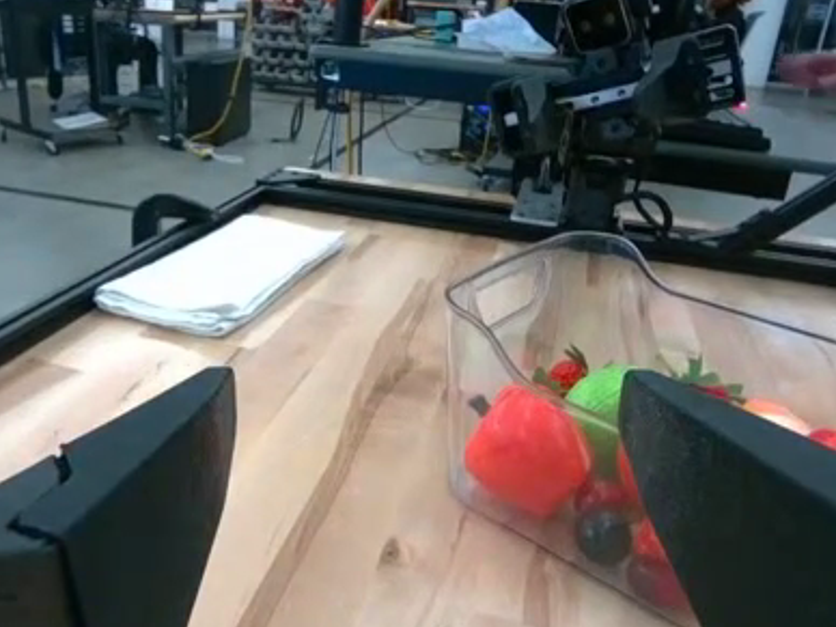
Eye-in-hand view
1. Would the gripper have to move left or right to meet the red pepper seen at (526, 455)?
right
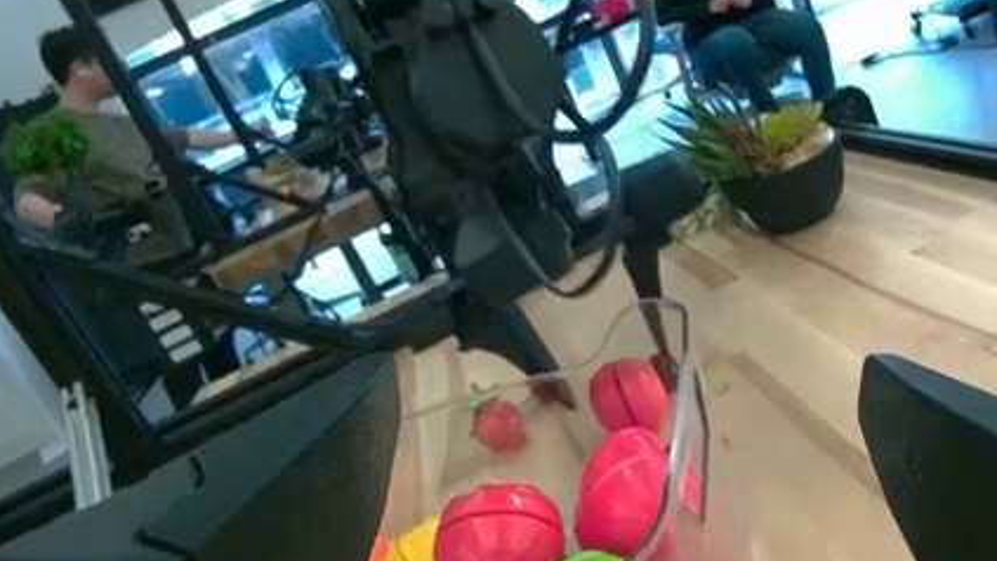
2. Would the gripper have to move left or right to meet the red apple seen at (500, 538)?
left
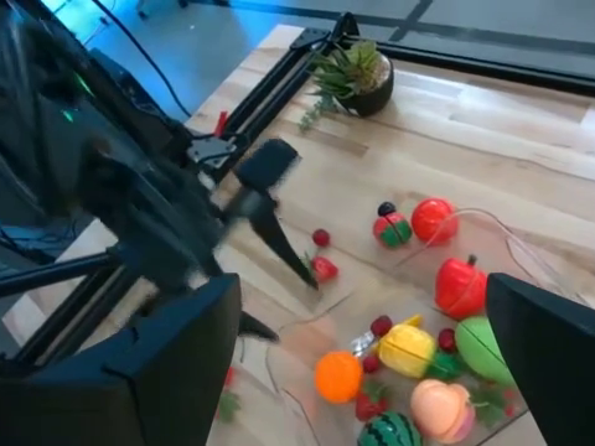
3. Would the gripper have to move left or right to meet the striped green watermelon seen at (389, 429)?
right
